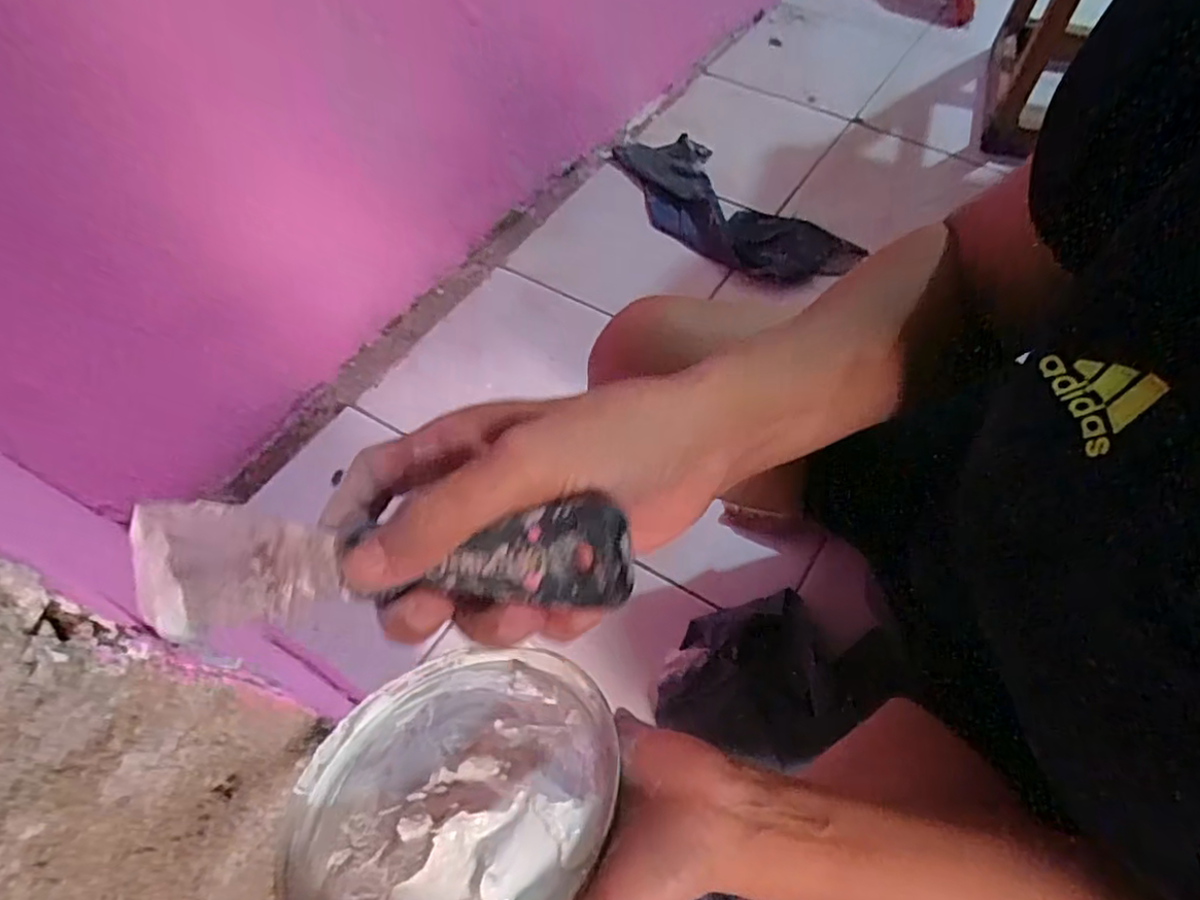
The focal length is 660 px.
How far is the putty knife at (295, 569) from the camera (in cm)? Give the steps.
Edge pixels: (133, 576), (630, 544)
Actual size across the view ~ 16.3 cm
Size in the image = sqrt((630 - 133)**2 + (576 - 544)**2) = 498 px
Distance = focal length * actual size / size in the image = 660 * 16.3 / 498 = 21.6 cm
